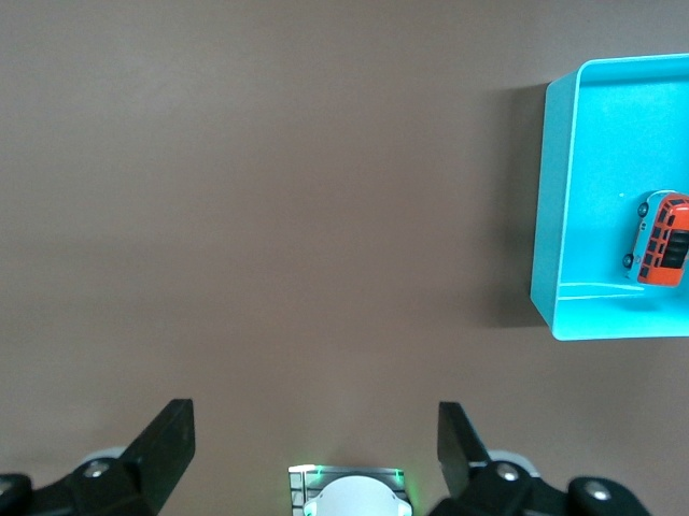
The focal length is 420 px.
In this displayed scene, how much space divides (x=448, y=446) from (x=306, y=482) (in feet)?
2.25

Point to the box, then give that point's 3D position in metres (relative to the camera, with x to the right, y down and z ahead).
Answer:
(558, 215), at (0.251, -0.053, 0.493)

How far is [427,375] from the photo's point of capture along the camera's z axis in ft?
2.14

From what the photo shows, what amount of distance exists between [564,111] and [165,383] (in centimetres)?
68.7

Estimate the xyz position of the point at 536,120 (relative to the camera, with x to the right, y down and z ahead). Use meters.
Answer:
(0.246, -0.180, 0.536)

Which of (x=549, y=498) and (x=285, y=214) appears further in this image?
(x=285, y=214)

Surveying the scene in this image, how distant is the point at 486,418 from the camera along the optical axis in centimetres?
67.1

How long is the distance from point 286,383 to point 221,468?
0.705ft

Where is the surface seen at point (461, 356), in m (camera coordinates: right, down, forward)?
(0.176, 0.149, 0.640)

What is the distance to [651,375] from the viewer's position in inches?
25.11

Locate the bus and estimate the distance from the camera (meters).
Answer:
(665,239), 0.526 meters

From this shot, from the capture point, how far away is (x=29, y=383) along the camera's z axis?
684 millimetres

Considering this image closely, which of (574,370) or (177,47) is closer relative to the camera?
(177,47)

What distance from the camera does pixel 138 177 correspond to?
575 millimetres

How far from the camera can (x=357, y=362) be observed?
0.65 m

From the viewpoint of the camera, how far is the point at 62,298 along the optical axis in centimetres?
63.5

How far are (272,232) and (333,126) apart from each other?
16.9cm

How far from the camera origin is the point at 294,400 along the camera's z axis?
67.5 cm

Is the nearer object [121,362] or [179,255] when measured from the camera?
[179,255]
